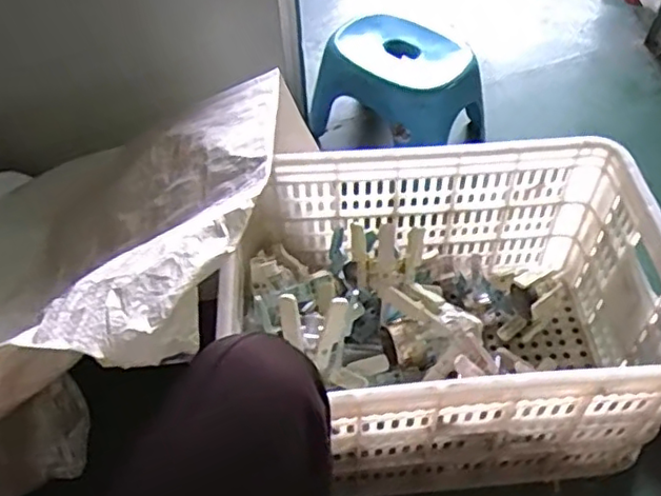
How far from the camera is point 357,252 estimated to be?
0.948 m

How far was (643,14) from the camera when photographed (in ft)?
5.027

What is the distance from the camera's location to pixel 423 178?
2.923 feet

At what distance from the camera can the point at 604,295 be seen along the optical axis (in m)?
0.931

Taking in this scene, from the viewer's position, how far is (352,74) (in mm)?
1122

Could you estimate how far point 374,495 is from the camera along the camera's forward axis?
0.880 m

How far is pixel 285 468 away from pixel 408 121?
2.372ft

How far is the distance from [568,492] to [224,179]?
23.84 inches

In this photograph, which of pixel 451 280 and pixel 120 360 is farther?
pixel 451 280

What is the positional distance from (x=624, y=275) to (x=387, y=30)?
580 millimetres

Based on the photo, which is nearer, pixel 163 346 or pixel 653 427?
pixel 163 346

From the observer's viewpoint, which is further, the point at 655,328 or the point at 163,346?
the point at 655,328

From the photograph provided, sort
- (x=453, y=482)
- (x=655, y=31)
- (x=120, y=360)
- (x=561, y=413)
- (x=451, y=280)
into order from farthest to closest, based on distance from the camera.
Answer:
(x=655, y=31) → (x=451, y=280) → (x=453, y=482) → (x=561, y=413) → (x=120, y=360)

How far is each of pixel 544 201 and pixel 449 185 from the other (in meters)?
0.155

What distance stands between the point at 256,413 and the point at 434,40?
0.841 metres

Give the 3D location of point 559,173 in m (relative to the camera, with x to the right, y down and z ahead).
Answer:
(0.320, -0.105, 0.907)

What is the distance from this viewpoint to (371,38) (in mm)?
1140

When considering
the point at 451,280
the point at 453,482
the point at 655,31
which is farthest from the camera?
the point at 655,31

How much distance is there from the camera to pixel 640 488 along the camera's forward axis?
867mm

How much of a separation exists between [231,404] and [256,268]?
335 millimetres

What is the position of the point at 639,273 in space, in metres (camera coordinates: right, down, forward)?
(0.392, 0.032, 0.823)

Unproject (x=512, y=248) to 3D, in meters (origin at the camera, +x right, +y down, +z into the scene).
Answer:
(0.287, 0.000, 1.031)

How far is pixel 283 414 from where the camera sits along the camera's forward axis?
1.705 feet
